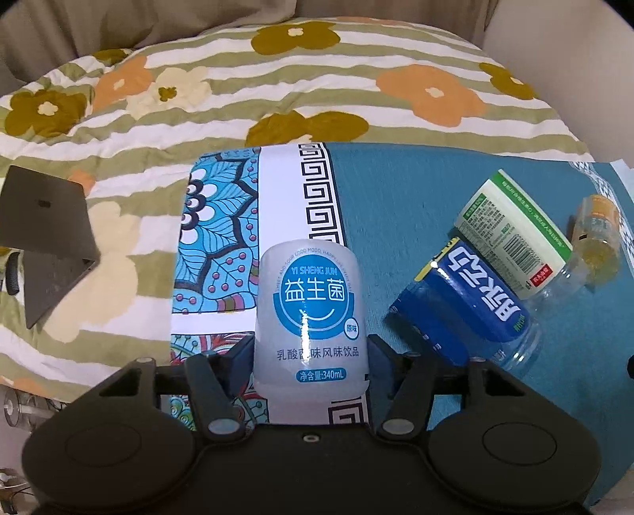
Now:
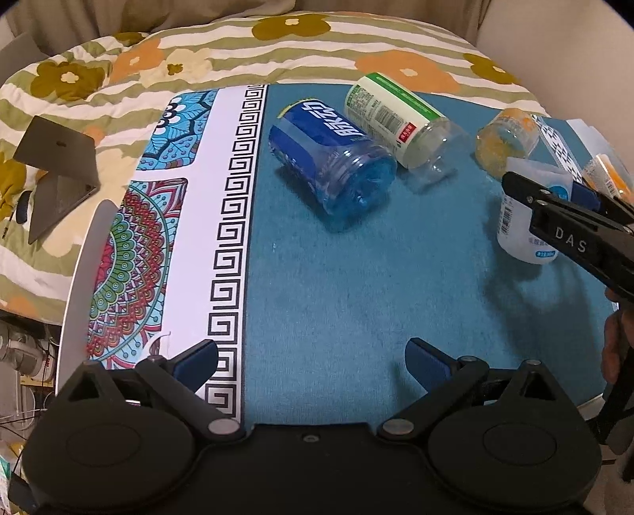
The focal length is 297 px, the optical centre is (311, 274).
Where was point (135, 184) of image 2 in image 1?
[180, 340]
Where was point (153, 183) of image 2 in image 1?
[208, 338]
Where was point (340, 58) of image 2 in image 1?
[359, 77]
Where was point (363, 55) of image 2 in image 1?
[381, 71]
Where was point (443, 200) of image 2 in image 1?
[547, 326]
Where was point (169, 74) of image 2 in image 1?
[162, 100]
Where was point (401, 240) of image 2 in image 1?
hidden
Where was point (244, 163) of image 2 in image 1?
hidden
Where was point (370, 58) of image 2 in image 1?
[390, 75]
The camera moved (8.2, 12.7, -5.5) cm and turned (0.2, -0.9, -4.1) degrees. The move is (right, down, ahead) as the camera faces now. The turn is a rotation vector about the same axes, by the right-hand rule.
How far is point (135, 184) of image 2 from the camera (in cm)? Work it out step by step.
Same point in image 1: (180, 340)
Lens distortion: too large to triangulate
Depth by eye: about 24.0 cm
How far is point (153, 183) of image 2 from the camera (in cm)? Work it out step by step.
Same point in image 1: (208, 338)
Lens distortion: too large to triangulate
Depth by eye: about 24.6 cm
